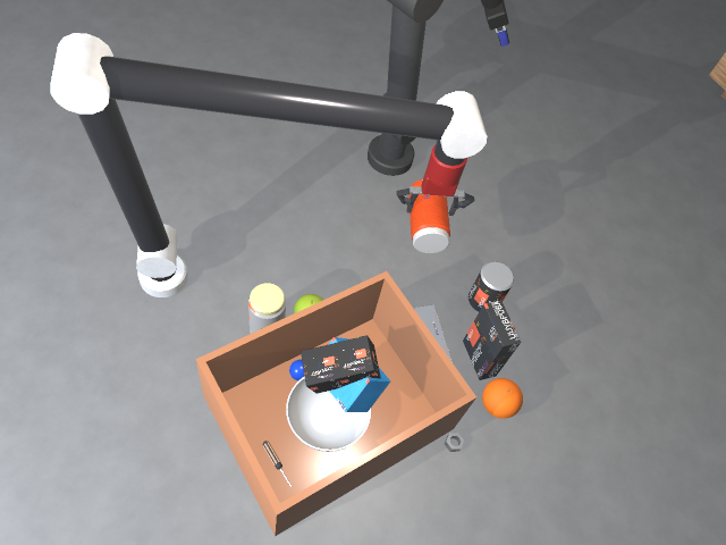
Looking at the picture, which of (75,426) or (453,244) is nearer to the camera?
(75,426)

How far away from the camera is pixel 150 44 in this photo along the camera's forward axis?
5.844 feet

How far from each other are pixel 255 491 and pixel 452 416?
370mm

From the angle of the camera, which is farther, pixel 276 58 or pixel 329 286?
pixel 276 58

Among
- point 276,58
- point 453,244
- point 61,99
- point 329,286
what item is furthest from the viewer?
point 276,58

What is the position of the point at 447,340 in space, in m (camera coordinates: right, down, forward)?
(0.183, 0.146, 1.403)

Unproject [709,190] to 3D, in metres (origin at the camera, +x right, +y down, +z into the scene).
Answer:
(0.942, -0.224, 1.756)

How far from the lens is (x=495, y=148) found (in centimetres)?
173.7

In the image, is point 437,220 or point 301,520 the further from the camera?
point 437,220

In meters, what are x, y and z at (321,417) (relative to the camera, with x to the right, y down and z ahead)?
(-0.081, 0.283, 1.266)

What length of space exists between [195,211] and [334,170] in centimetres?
35.7

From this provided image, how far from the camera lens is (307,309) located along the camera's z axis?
1.21m

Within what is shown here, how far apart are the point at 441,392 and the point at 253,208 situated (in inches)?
24.72

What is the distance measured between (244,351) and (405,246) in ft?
1.68

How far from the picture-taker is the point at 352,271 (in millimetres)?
1466

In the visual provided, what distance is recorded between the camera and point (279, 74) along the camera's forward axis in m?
1.78

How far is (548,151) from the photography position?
1757 millimetres

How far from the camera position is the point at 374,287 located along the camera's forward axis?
50.16 inches

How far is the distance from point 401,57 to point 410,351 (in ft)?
1.97

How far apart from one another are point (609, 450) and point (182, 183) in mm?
1117

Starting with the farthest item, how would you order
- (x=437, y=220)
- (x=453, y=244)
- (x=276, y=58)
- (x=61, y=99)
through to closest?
(x=276, y=58), (x=453, y=244), (x=437, y=220), (x=61, y=99)

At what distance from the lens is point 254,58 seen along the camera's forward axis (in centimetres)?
180.6

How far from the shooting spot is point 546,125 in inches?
71.32
